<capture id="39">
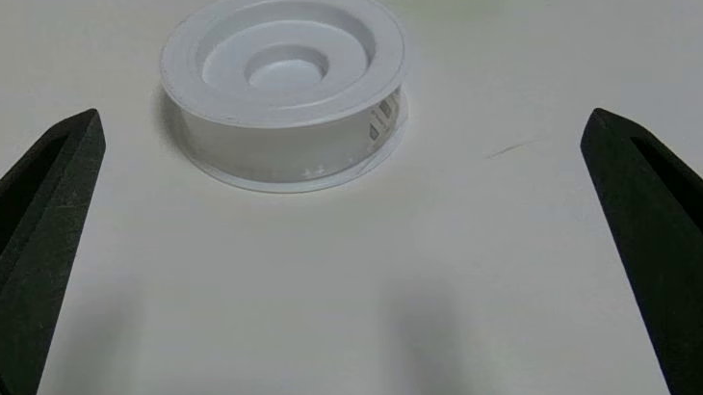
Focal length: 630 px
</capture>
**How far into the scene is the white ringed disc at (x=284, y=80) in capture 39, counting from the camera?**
27.6 centimetres

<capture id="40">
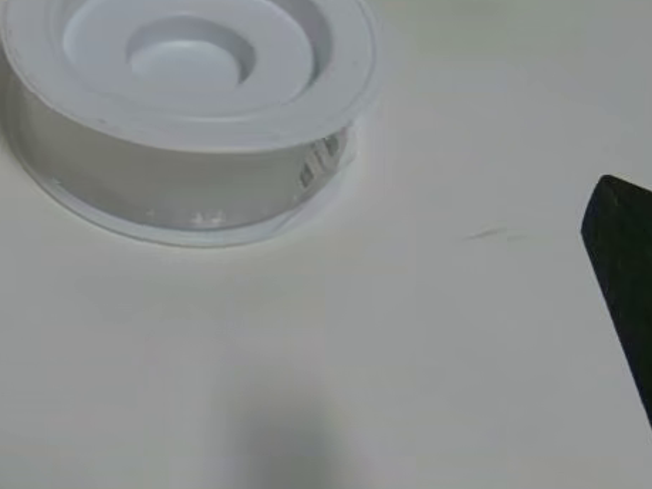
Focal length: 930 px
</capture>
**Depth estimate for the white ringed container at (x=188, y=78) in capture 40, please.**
26.7 centimetres

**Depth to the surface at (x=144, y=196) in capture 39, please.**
25.2 centimetres

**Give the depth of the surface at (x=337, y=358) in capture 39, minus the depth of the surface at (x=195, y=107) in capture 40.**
-3.5 centimetres

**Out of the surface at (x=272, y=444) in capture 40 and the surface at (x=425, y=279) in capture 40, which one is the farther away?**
the surface at (x=425, y=279) in capture 40

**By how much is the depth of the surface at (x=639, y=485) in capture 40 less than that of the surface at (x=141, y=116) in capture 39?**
5.0 centimetres

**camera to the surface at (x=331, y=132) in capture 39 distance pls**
24.3 centimetres

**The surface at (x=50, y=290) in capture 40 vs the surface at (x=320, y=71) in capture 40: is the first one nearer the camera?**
yes

